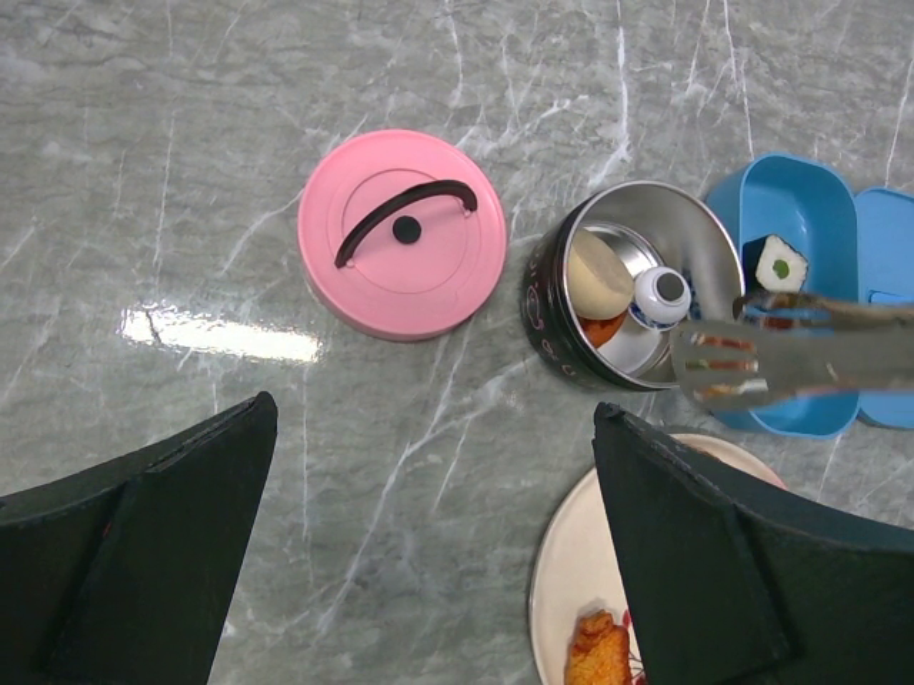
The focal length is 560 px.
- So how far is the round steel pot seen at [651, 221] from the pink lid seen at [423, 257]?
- roughly 5.7 inches
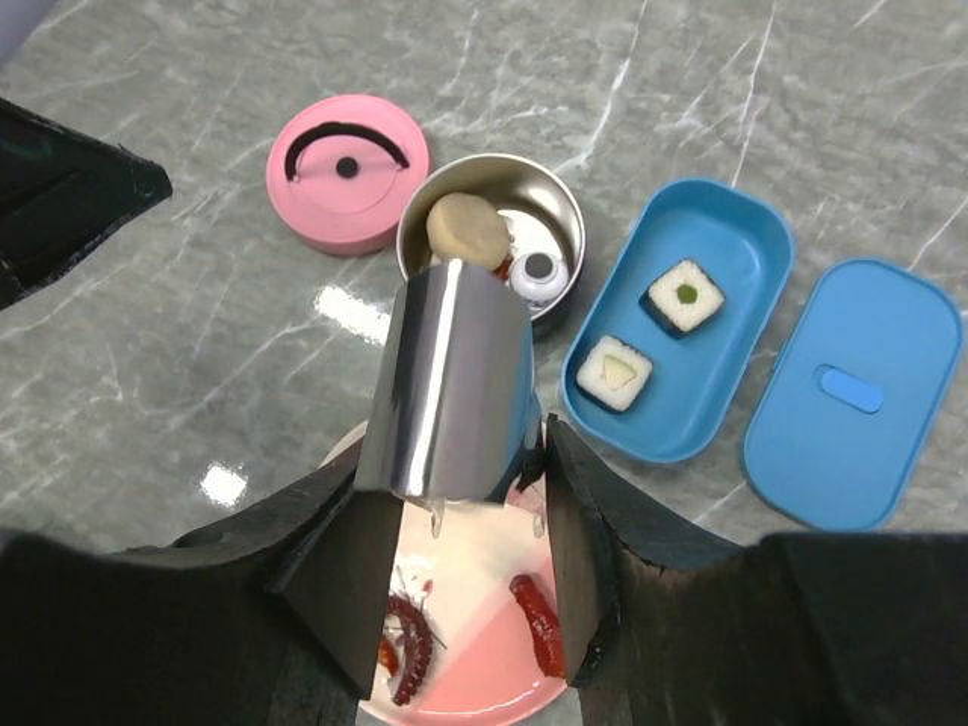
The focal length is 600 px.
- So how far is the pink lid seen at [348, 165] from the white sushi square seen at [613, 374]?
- roughly 9.6 inches
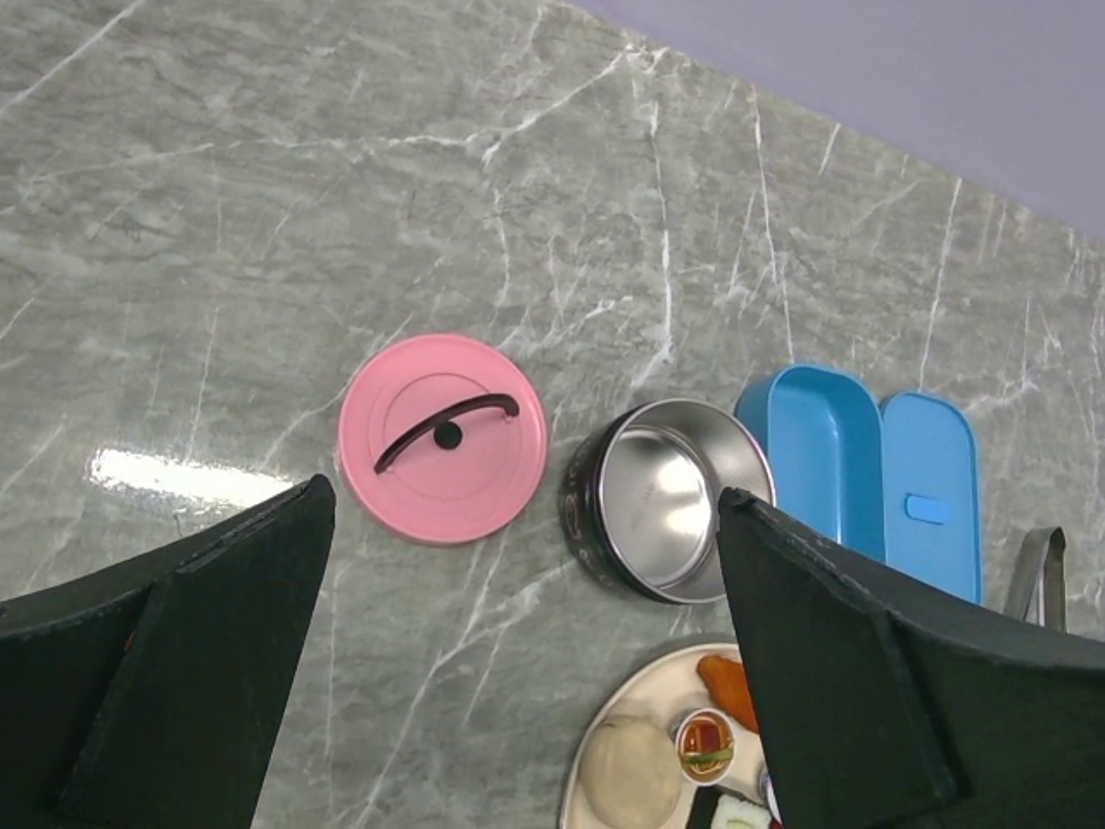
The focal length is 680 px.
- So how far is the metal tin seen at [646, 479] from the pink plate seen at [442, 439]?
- roughly 5.4 inches
